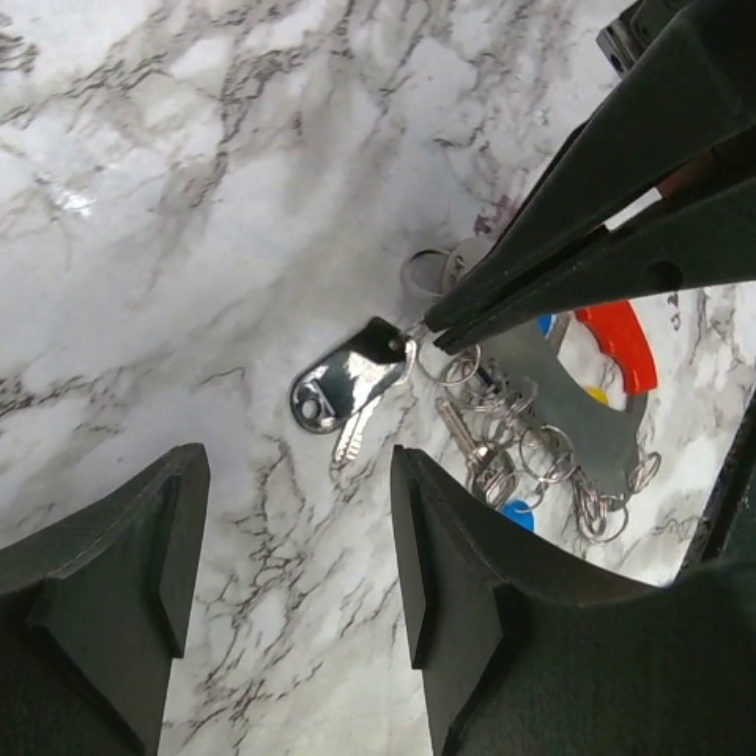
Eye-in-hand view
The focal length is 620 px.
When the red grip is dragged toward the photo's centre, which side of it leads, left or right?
left
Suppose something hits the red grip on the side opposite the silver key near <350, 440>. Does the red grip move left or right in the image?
left
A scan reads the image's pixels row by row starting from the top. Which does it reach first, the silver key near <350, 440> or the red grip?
the red grip
